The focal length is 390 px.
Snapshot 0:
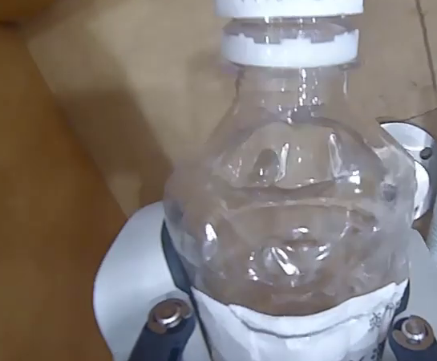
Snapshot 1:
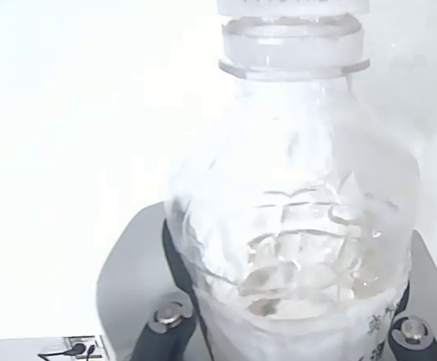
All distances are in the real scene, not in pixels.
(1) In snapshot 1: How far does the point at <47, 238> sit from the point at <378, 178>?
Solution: 343 mm
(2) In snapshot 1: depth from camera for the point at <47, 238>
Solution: 363 mm
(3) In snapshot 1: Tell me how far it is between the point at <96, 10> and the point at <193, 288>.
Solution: 267 mm
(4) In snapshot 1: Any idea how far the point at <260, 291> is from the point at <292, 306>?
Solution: 7 mm
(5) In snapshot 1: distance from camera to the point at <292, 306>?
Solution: 75 mm
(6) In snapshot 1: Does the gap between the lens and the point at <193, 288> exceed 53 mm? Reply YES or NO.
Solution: YES
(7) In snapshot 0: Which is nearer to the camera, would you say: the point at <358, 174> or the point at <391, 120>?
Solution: the point at <358, 174>
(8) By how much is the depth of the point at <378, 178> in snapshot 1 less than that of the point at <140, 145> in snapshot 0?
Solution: 137 mm
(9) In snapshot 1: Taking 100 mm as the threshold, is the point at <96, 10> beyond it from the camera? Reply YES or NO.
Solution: YES
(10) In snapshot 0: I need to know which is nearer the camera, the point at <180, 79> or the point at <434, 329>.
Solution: the point at <434, 329>
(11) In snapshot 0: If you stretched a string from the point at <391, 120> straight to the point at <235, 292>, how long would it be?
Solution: 145 mm
